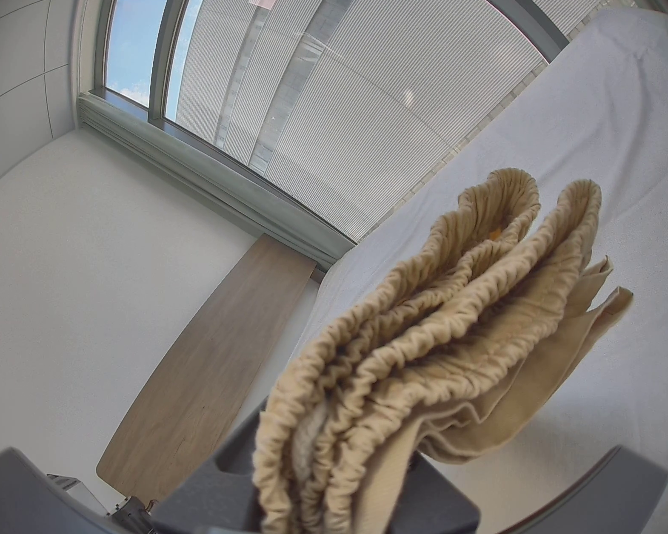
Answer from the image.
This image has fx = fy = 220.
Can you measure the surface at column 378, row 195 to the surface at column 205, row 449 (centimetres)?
139.3 cm
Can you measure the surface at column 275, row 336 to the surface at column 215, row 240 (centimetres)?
69.0 cm
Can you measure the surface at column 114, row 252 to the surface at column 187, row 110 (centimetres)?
97.6 cm
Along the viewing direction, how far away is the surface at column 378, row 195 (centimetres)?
112.1 cm
